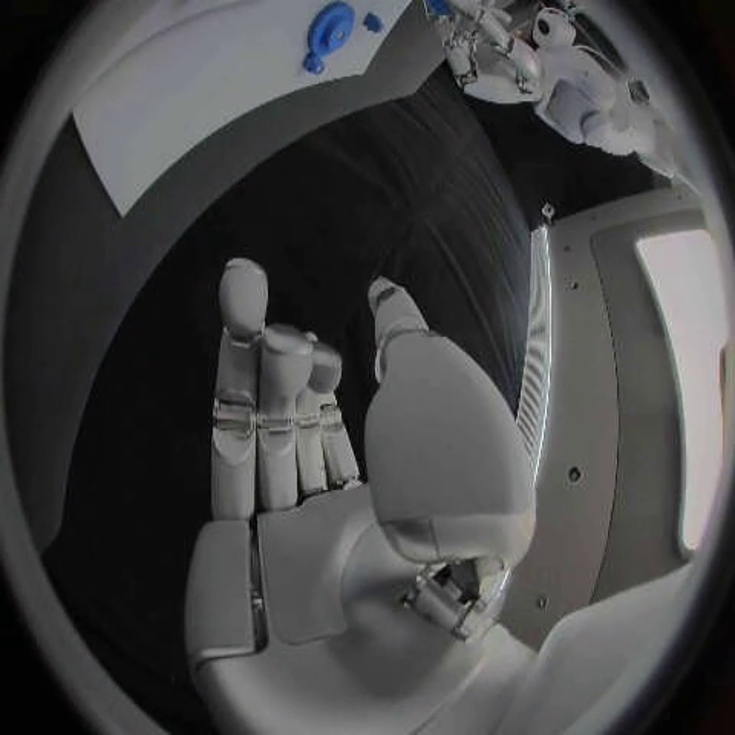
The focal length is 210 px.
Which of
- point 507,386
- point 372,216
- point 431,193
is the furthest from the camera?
point 507,386

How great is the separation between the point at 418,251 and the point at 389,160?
0.37 m

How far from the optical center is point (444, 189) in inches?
37.09

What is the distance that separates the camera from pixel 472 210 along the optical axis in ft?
3.61

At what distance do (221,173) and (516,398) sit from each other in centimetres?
168.0

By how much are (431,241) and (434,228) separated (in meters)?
0.07

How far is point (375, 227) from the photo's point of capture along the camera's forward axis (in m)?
0.66

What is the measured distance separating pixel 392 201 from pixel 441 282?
34.9 cm

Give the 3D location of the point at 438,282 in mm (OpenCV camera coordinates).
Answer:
(331, -294, 831)

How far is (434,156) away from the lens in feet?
3.04

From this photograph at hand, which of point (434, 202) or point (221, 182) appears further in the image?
point (434, 202)

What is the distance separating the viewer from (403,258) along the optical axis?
0.73m

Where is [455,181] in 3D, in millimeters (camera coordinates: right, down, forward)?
(591, -945, 1028)

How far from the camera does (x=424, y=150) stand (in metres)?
0.89

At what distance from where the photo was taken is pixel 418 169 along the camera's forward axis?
2.726 feet

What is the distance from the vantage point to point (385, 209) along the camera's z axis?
690mm

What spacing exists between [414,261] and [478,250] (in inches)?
25.53

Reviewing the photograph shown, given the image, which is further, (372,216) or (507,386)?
(507,386)

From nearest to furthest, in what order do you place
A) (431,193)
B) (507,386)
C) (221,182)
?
(221,182), (431,193), (507,386)

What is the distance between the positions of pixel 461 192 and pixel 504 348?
86.1 cm

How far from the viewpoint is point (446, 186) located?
3.134 ft

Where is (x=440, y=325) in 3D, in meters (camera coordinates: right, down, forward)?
(0.322, -0.138, 0.811)
